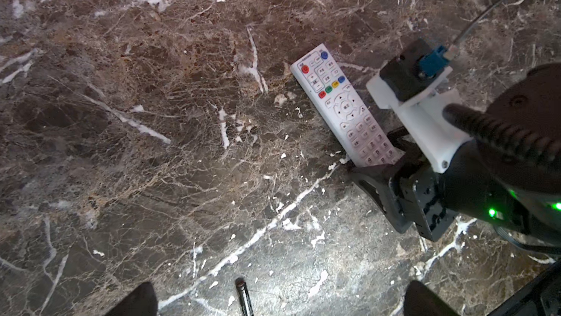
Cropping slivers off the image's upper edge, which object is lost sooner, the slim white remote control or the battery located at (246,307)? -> The slim white remote control
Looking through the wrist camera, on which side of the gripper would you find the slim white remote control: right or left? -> Right
